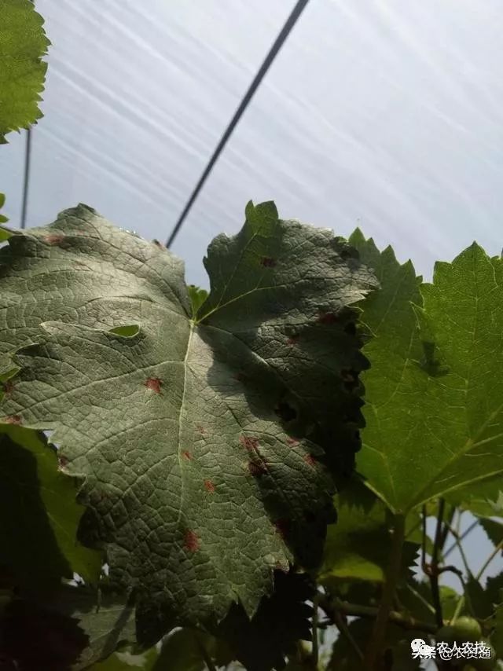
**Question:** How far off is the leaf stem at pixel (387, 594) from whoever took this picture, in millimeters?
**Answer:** Roughly 480 mm.

